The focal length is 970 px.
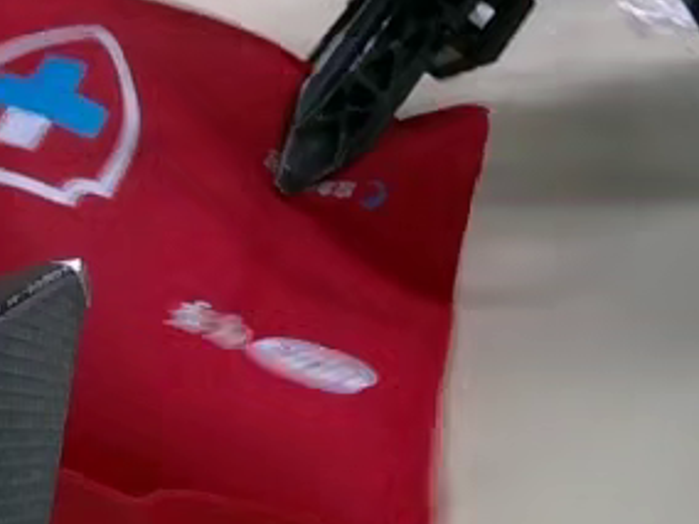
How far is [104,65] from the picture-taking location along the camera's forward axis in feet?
0.833

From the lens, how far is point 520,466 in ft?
0.857

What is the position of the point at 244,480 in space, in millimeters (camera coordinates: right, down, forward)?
(-22, 46, 205)

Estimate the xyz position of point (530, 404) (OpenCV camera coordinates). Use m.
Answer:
(0.051, 0.040, 0.275)

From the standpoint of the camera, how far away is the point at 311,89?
0.280m

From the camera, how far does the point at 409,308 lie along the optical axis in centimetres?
27.0

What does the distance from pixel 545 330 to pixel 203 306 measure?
0.114 m

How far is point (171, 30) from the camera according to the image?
270 millimetres

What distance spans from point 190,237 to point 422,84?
6.55 inches

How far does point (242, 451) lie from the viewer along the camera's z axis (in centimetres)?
20.7

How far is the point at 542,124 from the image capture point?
1.184 feet

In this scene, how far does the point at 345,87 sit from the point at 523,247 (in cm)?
8.4

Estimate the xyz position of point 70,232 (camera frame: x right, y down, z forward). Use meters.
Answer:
(-0.066, -0.007, 0.225)

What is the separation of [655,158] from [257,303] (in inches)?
6.95

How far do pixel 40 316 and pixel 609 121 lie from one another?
1.003 feet

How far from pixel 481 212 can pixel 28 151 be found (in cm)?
15.8

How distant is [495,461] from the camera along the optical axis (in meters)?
0.262

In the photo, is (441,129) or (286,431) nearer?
(286,431)

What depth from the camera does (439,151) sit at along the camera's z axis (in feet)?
0.941
